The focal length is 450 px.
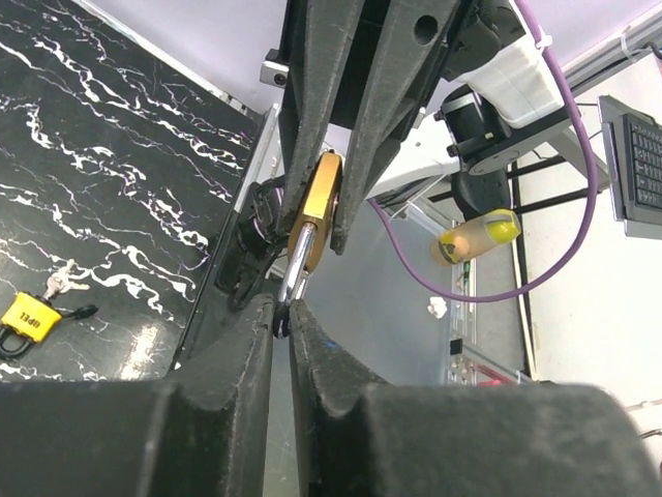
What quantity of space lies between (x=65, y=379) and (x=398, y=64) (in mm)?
479

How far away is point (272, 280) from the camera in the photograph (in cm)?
74.8

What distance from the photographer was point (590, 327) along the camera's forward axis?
7.606 feet

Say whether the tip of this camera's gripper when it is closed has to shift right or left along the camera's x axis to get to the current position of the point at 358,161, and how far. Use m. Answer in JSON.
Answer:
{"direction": "right", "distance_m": 0.027}

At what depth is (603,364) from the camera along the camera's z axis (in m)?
2.19

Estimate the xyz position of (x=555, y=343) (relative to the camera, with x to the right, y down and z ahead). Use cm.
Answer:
(115.6, 49.0, 242.2)

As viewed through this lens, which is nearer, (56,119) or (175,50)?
(56,119)

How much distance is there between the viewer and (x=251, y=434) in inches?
2.39

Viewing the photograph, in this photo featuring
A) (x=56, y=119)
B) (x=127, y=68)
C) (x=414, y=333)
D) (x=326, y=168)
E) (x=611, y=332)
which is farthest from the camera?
(x=611, y=332)

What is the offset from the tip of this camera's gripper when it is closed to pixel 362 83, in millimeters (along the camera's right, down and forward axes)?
(31, -92, 53)

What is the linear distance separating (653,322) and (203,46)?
2.24m

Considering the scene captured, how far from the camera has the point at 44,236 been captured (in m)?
0.49

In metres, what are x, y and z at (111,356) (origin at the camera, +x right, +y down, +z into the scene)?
(-0.256, 0.126, 0.495)

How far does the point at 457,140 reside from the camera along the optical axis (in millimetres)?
528

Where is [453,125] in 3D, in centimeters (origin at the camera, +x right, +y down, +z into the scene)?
(13.9, -14.0, 52.9)

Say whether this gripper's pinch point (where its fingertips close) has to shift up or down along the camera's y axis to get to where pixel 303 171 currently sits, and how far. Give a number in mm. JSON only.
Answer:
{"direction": "up", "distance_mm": 46}

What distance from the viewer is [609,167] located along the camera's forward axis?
2.054 ft

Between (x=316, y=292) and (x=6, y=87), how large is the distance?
0.52 m

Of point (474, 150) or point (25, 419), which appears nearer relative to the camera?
point (25, 419)

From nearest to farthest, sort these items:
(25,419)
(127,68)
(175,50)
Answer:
(25,419) → (127,68) → (175,50)

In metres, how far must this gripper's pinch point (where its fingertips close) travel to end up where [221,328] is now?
0.48

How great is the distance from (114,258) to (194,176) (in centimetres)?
18.7

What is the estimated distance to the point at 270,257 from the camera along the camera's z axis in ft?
2.19

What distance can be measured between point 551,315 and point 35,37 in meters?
2.58

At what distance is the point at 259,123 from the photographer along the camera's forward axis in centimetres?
79.9

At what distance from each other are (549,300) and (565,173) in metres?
0.74

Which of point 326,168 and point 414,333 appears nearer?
point 326,168
